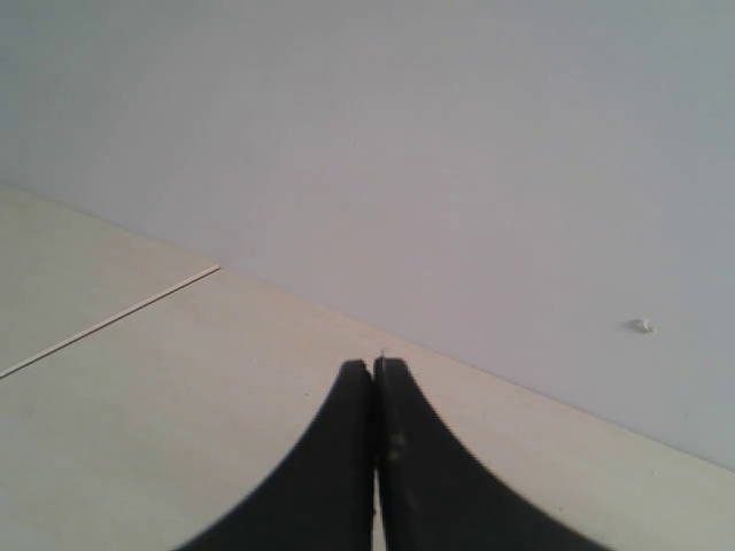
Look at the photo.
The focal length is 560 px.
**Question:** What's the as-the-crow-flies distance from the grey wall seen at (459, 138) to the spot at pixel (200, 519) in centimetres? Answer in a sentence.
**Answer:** From the grey wall seen at (459, 138) to the spot at pixel (200, 519) it is 43.6 cm.

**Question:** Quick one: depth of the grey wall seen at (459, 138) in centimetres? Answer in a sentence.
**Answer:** The camera is separated from the grey wall seen at (459, 138) by 61.4 cm.

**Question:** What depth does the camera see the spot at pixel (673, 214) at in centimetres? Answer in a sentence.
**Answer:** The distance between the lens and the spot at pixel (673, 214) is 57.4 cm.

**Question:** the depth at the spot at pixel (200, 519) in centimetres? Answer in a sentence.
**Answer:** Looking through the camera, the spot at pixel (200, 519) is about 38.7 cm away.

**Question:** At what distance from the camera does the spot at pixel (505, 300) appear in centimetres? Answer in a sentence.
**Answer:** The distance from the camera to the spot at pixel (505, 300) is 66.2 cm.

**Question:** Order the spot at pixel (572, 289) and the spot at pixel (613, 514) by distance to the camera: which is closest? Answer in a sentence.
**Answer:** Comparing how far the spot at pixel (572, 289) and the spot at pixel (613, 514) are from the camera, the nearer is the spot at pixel (613, 514).

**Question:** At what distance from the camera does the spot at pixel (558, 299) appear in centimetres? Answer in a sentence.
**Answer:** The spot at pixel (558, 299) sits 64.2 cm from the camera.

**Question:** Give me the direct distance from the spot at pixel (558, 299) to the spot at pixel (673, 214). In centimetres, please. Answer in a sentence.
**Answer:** The spot at pixel (558, 299) and the spot at pixel (673, 214) are 14.6 cm apart.

